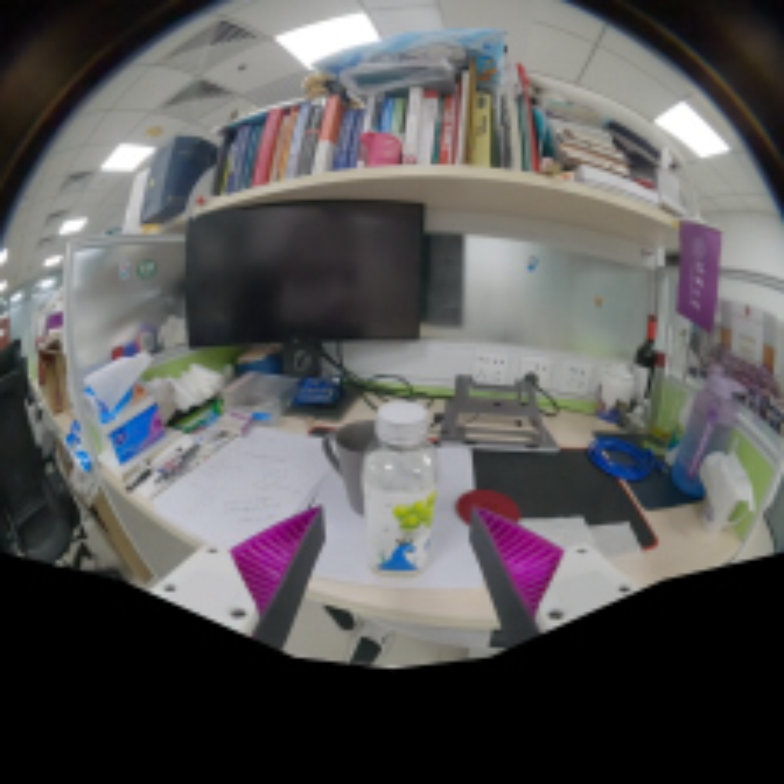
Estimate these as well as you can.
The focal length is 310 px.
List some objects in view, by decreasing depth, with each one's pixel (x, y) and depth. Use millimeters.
1. black computer monitor: [337, 267]; 611 mm
2. blue cable coil: [600, 449]; 491 mm
3. white paper sheet: [264, 477]; 419 mm
4. black desk mat: [565, 484]; 414 mm
5. red round coaster: [488, 498]; 389 mm
6. gray mug: [348, 446]; 372 mm
7. white paper sheet: [344, 554]; 297 mm
8. clear plastic bottle: [400, 467]; 208 mm

